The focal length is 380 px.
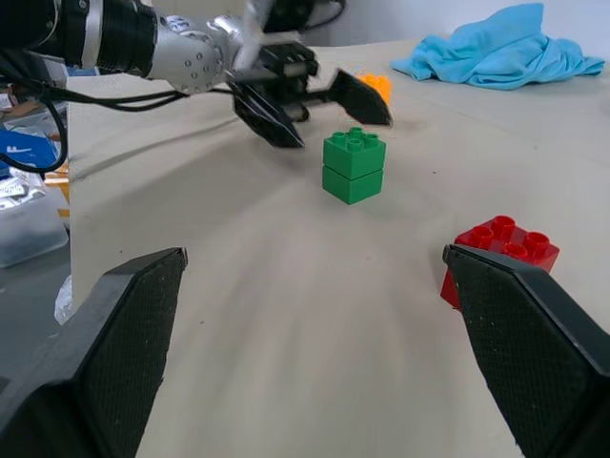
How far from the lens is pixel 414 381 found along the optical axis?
152 mm

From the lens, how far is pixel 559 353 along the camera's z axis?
0.061 metres

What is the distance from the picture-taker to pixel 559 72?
1.702 ft

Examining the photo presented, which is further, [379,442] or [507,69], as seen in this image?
[507,69]

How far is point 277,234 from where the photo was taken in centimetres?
24.2

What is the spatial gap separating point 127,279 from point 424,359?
0.433 ft

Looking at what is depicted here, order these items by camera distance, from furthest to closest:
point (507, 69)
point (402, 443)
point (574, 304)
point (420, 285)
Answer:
1. point (507, 69)
2. point (420, 285)
3. point (402, 443)
4. point (574, 304)

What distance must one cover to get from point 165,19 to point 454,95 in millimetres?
366

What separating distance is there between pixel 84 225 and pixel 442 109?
0.397 m

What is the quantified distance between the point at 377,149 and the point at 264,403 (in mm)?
180

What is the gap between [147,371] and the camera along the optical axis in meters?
0.074

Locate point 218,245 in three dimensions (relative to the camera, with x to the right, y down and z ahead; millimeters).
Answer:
(-49, 11, 234)

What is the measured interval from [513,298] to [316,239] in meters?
0.166

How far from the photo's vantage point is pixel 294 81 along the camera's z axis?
320mm

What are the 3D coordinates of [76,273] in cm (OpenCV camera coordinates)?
(-12.6, 2.6, 21.3)

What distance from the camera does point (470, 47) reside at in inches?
21.32

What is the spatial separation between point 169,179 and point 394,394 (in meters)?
0.240

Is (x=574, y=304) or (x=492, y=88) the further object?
(x=492, y=88)

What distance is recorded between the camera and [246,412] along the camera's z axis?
145mm

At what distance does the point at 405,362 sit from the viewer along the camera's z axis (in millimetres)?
160

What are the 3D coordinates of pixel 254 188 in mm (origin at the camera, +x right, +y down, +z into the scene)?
(-34, -30, 291)

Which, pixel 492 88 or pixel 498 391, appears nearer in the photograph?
pixel 498 391

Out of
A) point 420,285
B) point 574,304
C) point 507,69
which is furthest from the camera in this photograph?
point 507,69
